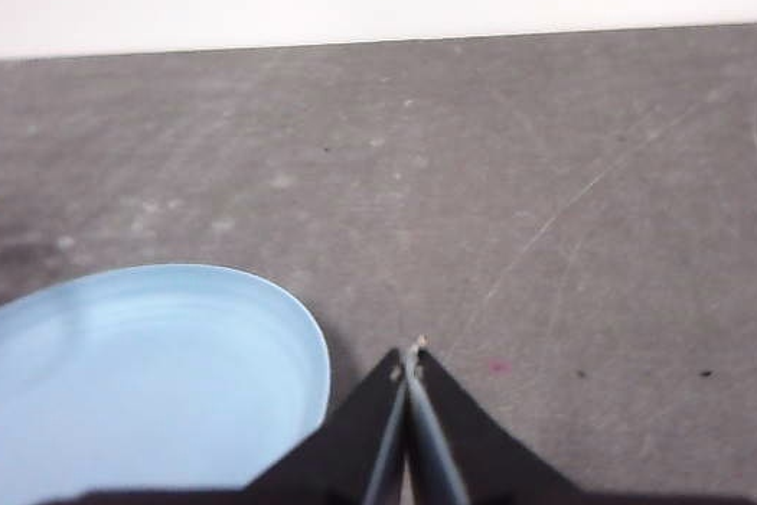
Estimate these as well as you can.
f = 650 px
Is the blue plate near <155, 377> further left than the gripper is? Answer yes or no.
yes
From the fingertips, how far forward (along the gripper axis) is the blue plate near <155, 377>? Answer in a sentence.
Depth-wise, along the approach, the blue plate near <155, 377> lies in front of the fingers by 0.15 m.
